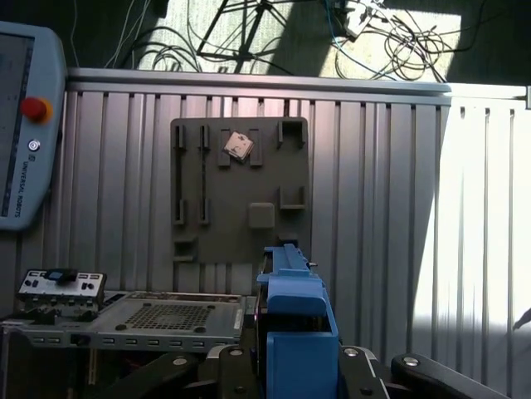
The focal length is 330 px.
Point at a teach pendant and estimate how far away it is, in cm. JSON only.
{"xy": [25, 125], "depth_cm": 46.1}
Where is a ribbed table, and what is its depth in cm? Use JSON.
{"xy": [390, 209], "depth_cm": 50.6}
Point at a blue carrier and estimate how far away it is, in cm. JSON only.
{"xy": [294, 333], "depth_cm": 10.6}
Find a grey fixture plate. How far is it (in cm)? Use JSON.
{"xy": [239, 191], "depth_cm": 49.1}
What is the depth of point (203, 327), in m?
0.34
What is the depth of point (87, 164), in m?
0.50
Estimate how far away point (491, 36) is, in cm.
138.0
